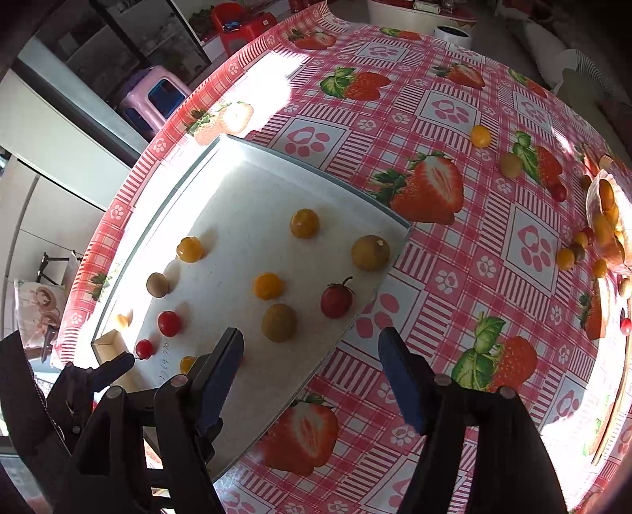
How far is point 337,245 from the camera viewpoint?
188 mm

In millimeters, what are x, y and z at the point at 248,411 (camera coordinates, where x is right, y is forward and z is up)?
(-50, 170, -115)

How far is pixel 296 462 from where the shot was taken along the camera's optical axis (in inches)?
6.08

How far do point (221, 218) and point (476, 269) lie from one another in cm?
23.1

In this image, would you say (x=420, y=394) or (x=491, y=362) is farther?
(x=491, y=362)

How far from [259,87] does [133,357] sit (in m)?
0.360

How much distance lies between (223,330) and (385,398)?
0.458ft

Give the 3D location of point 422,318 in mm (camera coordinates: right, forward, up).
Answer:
(83, 164, -36)

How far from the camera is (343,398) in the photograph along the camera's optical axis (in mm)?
162

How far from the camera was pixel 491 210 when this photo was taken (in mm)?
169

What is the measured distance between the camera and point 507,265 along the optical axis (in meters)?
0.155

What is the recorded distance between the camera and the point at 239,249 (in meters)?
0.206

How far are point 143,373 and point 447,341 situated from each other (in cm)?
28.9

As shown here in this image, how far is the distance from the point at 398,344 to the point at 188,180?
0.234m

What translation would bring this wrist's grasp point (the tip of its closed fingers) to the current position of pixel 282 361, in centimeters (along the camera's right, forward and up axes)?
(-2.2, 4.6, -3.3)

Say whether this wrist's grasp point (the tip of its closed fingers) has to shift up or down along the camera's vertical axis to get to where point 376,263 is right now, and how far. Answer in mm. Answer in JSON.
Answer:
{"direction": "up", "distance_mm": 41}

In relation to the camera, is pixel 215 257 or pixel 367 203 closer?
pixel 367 203

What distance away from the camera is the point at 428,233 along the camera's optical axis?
17.8 cm

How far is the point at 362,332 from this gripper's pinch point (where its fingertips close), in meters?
0.057

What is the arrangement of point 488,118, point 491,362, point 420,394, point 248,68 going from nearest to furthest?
1. point 420,394
2. point 491,362
3. point 488,118
4. point 248,68

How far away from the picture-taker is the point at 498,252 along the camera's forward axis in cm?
16.0

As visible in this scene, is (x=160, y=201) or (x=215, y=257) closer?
(x=215, y=257)

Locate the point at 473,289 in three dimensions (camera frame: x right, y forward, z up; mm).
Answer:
(128, 159, -15)

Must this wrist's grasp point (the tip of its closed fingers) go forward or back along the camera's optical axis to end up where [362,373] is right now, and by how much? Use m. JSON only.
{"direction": "forward", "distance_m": 0.035}

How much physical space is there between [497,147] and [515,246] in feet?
0.386

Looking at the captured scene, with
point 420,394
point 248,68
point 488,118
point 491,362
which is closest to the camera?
point 420,394

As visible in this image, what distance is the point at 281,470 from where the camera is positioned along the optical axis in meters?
0.154
